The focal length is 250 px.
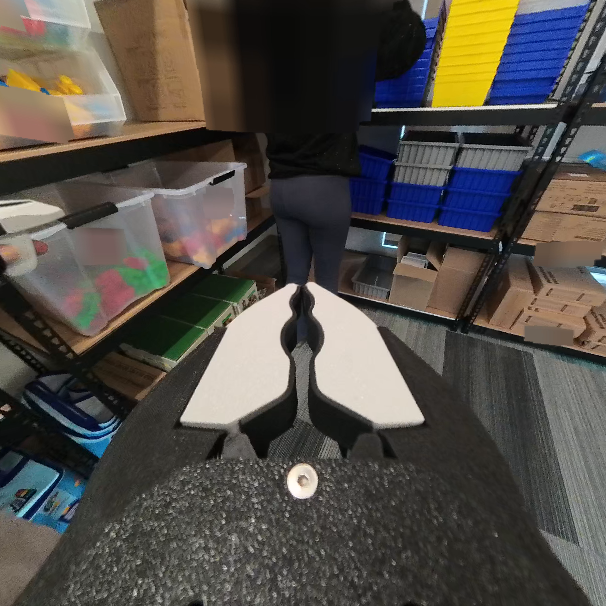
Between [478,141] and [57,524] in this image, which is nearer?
[57,524]

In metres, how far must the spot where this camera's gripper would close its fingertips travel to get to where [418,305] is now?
1.672

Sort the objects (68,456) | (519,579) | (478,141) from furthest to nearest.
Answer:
(478,141)
(68,456)
(519,579)

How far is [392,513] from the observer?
0.149ft

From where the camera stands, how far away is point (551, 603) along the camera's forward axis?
0.037 metres

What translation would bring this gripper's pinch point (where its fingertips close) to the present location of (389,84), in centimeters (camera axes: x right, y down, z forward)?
(36.9, -92.8, 94.7)

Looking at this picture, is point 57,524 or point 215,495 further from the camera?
point 57,524

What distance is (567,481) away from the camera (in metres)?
1.002

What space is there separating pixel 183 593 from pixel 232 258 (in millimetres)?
2267

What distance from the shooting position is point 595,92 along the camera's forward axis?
33.95 inches

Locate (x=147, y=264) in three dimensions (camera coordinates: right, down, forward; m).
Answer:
(-0.510, -0.125, 0.834)

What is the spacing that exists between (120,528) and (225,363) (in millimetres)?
42

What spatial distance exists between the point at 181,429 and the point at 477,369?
1.714m

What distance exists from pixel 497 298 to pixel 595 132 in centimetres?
96.8

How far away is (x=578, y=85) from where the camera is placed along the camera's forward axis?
3.046ft

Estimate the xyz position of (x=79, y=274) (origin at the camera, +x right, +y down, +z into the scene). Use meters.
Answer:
(-0.583, -0.074, 0.663)

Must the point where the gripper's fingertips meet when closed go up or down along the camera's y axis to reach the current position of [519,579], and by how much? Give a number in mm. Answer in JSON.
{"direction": "down", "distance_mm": 51}

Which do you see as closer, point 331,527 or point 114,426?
point 331,527

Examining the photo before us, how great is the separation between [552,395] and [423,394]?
1775mm

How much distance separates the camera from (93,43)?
3.182ft

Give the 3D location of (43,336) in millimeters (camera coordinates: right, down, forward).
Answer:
(-633, 83, 621)

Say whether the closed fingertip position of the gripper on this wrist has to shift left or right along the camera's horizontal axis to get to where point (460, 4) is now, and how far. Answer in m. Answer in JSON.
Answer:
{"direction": "right", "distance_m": 0.542}

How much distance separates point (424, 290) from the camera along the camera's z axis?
5.113 feet

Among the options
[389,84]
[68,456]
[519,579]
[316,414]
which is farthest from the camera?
[389,84]

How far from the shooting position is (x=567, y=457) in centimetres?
106.5

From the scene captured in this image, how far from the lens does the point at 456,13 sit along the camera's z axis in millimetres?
892

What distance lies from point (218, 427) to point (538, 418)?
5.515 feet
